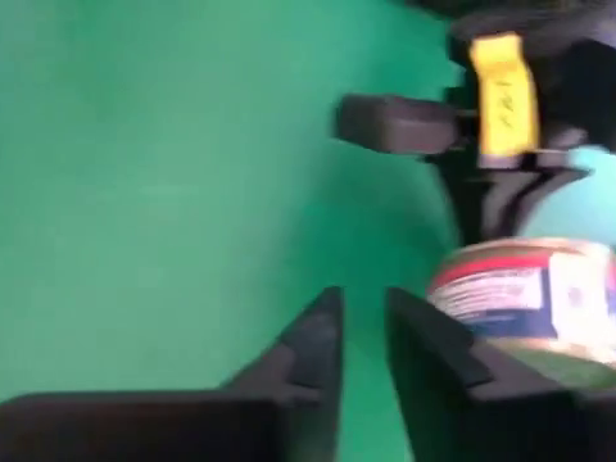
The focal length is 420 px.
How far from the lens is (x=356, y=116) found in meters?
0.17

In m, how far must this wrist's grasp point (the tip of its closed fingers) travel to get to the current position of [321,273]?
0.11

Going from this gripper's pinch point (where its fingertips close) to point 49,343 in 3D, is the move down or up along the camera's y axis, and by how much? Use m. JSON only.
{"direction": "down", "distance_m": 0.024}

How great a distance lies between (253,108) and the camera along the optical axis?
26.7cm

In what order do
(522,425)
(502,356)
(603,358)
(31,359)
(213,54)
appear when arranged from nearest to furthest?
(522,425) < (502,356) < (603,358) < (31,359) < (213,54)

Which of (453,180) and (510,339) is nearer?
(510,339)

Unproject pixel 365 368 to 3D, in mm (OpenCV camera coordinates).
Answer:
(27, 65, 196)

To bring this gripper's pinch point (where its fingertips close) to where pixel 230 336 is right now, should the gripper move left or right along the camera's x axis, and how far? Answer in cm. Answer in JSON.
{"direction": "left", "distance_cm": 5.0}

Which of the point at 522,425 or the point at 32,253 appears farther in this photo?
the point at 32,253

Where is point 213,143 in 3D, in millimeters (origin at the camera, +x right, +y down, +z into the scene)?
(-54, -50, 242)

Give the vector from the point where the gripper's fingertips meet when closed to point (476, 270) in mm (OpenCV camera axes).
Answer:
(45, -5, 41)

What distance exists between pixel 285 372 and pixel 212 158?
0.623 feet

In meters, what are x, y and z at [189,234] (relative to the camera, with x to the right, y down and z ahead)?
(-0.057, 0.002, 0.206)

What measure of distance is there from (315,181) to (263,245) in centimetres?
5.7

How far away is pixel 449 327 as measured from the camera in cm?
7.8

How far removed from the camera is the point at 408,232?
24.9cm

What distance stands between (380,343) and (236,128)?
148 millimetres

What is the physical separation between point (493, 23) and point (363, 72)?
152 mm

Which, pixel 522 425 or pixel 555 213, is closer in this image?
pixel 522 425

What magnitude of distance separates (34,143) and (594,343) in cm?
25.1

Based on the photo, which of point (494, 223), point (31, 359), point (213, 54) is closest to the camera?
point (31, 359)

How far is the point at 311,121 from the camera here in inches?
10.88

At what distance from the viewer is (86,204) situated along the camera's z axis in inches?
7.83

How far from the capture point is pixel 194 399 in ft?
0.12

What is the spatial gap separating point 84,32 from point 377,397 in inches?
10.56

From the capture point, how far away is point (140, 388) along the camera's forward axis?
0.542 feet

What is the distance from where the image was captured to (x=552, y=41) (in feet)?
0.56
